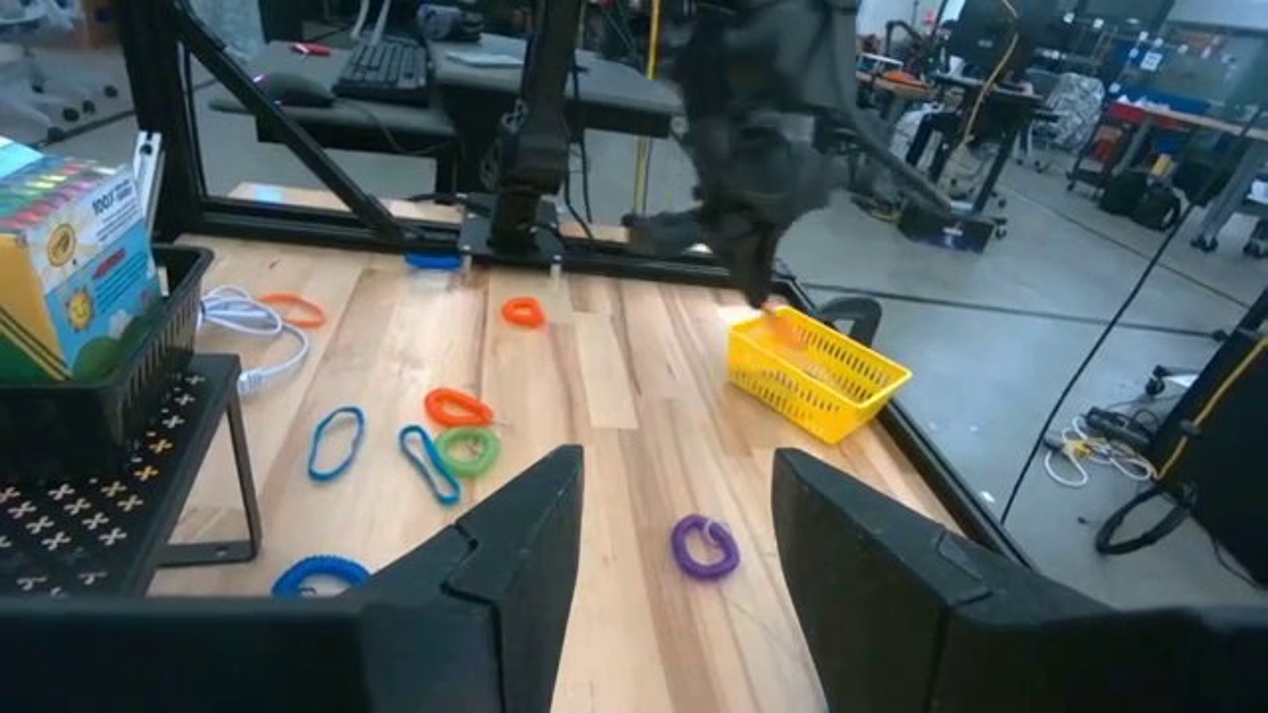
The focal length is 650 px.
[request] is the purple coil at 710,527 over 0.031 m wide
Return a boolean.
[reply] true
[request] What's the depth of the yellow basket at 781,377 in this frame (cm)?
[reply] I'd estimate 59.3 cm.
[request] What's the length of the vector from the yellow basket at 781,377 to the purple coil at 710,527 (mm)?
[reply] approx 187 mm
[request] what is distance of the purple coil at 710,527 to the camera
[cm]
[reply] About 46.2 cm.
